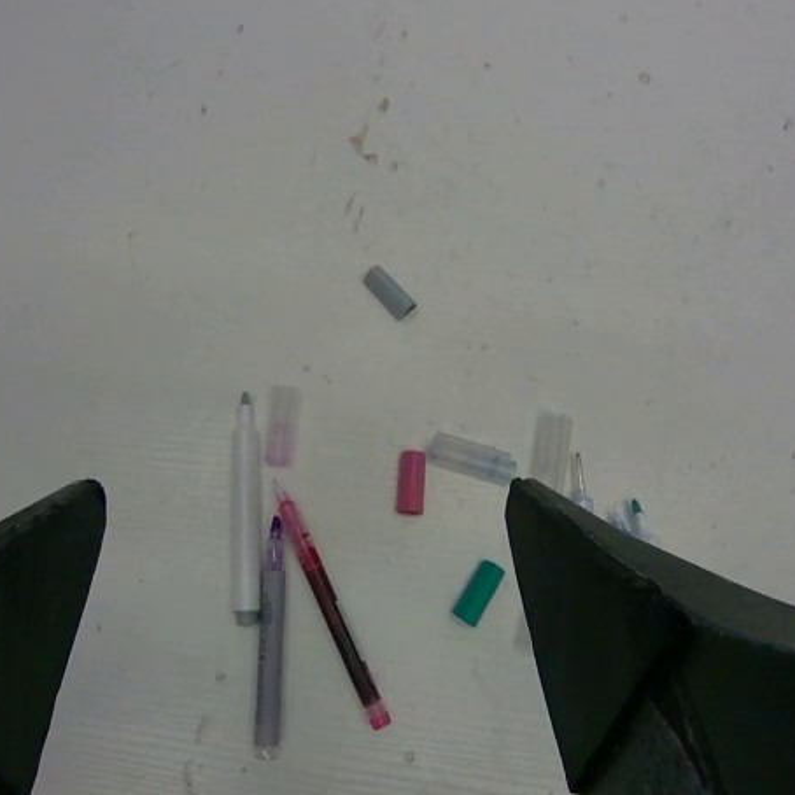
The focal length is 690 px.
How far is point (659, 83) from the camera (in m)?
0.414
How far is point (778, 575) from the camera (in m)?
0.332
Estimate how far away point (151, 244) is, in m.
0.371
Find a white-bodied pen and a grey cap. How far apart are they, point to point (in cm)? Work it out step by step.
White-bodied pen: at (246, 440), depth ≈ 33.8 cm
Grey cap: at (382, 286), depth ≈ 36.4 cm
Offset across the image ≈ 10.5 cm
Depth offset = 36.4 - 33.8 = 2.6 cm
Distance = √(offset across the image² + depth offset²) = √(10.5² + 2.6²) = 10.8 cm
